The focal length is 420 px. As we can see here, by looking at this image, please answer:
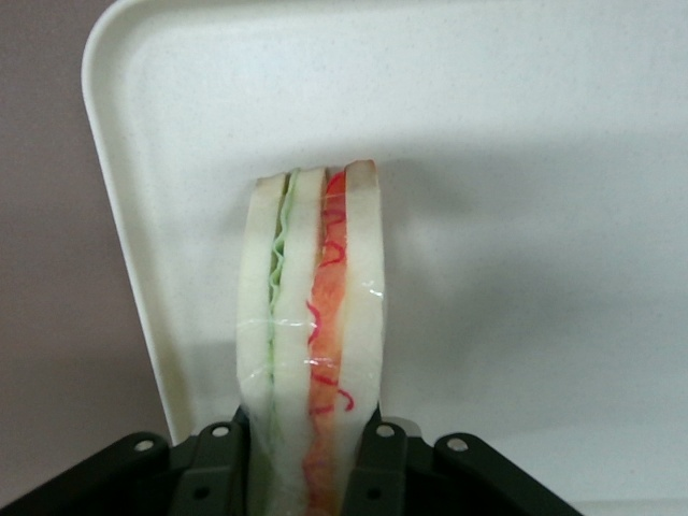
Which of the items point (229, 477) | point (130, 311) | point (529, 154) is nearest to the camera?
point (229, 477)

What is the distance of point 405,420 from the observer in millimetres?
200

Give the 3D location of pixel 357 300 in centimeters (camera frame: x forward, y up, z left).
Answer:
(13.4, -1.2, -0.3)

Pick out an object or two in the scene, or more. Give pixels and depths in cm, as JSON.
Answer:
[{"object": "tray", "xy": [516, 161], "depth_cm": 16.5}, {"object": "sandwich", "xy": [315, 323], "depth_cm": 13.2}]

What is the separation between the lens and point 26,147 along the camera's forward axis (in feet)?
0.55

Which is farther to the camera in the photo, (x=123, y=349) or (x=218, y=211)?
(x=123, y=349)

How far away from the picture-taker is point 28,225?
179 millimetres

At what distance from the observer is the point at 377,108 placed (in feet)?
0.52

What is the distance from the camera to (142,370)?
0.664 feet

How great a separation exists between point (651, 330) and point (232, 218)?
193 mm

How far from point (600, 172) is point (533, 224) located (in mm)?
32

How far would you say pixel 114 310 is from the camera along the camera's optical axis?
192 mm

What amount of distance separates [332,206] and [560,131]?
93 mm

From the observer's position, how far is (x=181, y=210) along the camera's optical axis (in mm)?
174

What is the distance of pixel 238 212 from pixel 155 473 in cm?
10.1

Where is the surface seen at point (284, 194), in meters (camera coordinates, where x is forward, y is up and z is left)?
(0.160, 0.027, 0.024)

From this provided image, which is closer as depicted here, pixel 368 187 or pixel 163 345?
pixel 368 187

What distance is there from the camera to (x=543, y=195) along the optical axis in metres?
0.17
